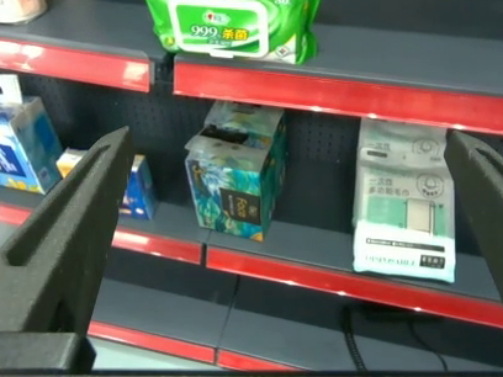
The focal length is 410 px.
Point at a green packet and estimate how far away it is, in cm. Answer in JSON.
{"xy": [233, 9], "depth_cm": 43.0}
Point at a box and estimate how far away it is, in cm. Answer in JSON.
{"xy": [4, 122], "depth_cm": 70.5}
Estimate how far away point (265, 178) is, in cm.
67.9
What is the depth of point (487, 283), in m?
0.701
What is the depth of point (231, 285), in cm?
106.0
